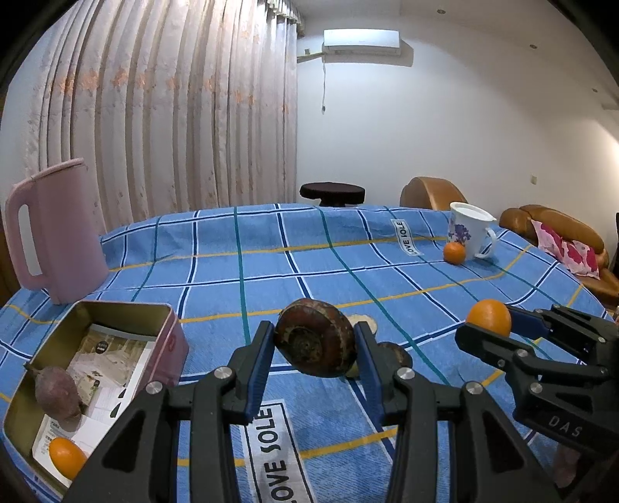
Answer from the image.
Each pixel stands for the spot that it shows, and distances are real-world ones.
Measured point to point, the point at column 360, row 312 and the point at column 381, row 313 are 1 in apart.
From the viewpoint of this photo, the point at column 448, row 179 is 85 in away.
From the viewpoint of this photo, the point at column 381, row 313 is 10 in away.
